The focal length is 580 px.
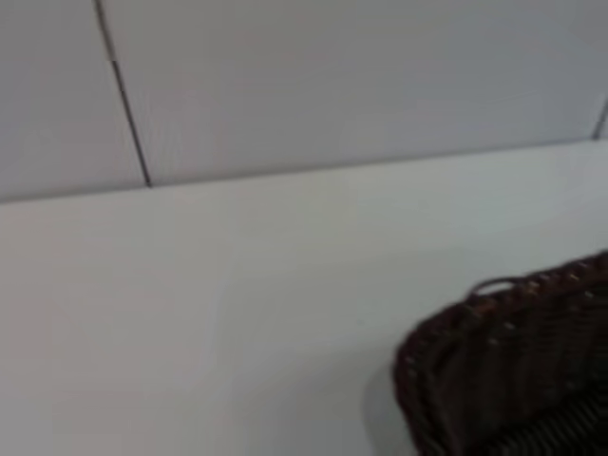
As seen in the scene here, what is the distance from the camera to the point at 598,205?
1.661 feet

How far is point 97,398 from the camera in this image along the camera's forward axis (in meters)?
0.368

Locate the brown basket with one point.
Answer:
[518, 371]

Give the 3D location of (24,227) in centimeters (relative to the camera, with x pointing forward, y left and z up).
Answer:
(49.5, 23.1, 0.3)

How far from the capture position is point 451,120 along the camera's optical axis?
0.540m

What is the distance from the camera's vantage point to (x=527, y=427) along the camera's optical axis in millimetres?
344

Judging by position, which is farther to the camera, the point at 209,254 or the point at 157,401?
the point at 209,254

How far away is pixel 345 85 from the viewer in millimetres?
495

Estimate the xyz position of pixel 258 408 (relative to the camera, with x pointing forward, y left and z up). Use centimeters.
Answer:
(36.0, 2.4, -11.1)

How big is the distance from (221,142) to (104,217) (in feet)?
0.393

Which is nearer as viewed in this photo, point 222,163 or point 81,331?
point 81,331

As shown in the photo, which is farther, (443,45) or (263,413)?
(443,45)

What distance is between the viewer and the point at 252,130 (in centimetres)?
50.9

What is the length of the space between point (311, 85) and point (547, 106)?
231 millimetres

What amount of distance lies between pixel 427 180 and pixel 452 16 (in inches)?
5.52

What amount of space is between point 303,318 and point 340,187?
155 millimetres

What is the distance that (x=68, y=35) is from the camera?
0.422m

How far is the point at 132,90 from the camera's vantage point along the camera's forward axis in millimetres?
462
